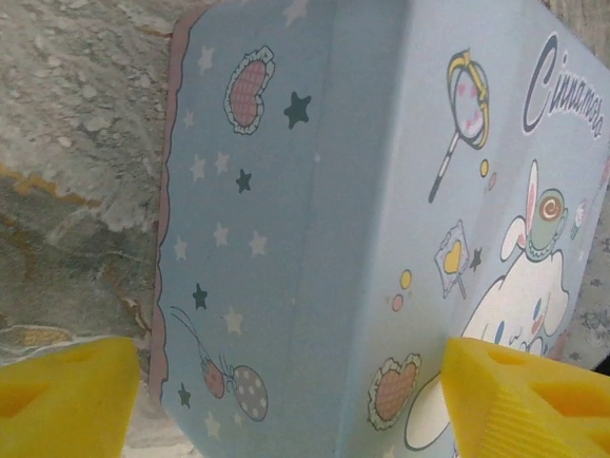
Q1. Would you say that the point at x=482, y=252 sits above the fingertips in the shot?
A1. Yes.

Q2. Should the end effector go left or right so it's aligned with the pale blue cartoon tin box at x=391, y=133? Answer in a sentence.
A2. The answer is right.

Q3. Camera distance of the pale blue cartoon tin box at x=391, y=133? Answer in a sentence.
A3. The camera is 6.2 cm from the pale blue cartoon tin box at x=391, y=133.

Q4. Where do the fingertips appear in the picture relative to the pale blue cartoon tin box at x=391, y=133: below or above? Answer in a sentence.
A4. In the picture, the fingertips are below the pale blue cartoon tin box at x=391, y=133.

